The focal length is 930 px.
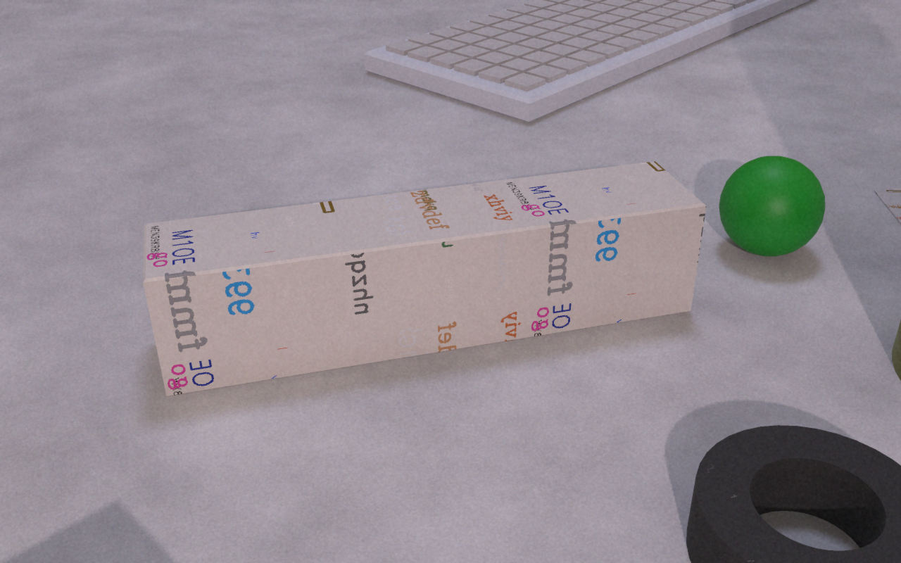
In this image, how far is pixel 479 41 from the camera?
1.892 feet

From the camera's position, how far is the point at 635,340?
0.33 m

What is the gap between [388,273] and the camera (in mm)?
298

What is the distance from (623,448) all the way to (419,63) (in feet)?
1.08

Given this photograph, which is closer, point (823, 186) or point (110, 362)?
point (110, 362)

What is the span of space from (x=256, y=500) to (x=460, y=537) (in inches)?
2.30

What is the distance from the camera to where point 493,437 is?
0.28 metres

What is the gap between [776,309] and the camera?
34.1cm

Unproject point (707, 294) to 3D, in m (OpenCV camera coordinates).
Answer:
(0.097, 0.005, 0.351)

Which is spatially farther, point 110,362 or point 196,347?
point 110,362

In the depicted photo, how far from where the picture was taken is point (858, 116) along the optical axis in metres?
0.51

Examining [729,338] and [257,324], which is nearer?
[257,324]

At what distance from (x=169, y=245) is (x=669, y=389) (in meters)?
0.17

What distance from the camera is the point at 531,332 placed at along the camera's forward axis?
32.5 centimetres

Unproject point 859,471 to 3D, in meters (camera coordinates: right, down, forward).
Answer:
(0.106, 0.049, 0.240)

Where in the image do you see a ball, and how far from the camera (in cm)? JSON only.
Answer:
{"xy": [772, 205], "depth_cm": 35.0}

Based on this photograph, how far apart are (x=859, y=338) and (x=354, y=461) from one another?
7.15 inches

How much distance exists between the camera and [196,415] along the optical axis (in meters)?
0.29
